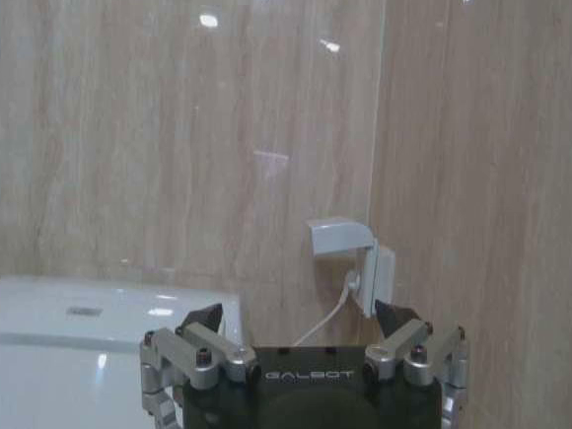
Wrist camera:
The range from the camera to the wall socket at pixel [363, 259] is 23 in.
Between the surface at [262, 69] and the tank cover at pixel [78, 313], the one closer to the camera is the tank cover at pixel [78, 313].
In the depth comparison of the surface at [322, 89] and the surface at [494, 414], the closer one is the surface at [494, 414].
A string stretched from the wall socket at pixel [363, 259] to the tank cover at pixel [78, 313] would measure 17 in.
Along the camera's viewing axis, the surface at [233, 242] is 26 in out.
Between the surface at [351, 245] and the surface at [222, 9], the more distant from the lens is the surface at [222, 9].
